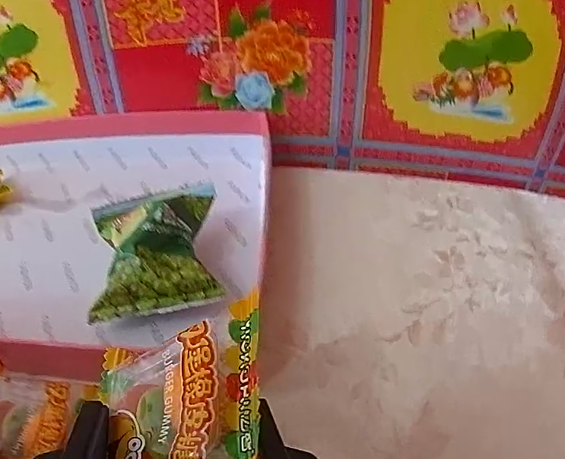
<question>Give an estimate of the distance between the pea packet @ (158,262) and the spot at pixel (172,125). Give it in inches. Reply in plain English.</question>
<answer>Going straight from the pea packet @ (158,262) to the spot at pixel (172,125) covers 4.9 inches.</answer>
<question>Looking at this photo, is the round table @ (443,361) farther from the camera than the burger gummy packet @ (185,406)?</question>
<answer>Yes</answer>
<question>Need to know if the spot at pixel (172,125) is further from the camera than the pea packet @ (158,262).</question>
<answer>Yes</answer>
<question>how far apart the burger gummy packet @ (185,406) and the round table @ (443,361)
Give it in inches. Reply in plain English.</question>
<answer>The distance of the burger gummy packet @ (185,406) from the round table @ (443,361) is about 5.2 inches.</answer>
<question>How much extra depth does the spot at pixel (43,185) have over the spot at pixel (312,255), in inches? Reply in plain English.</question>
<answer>Relative to the spot at pixel (312,255), the spot at pixel (43,185) is further back by 1.4 inches.</answer>
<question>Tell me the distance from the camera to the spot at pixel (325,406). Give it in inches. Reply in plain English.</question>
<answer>The camera's distance to the spot at pixel (325,406) comes out to 6.7 inches.</answer>
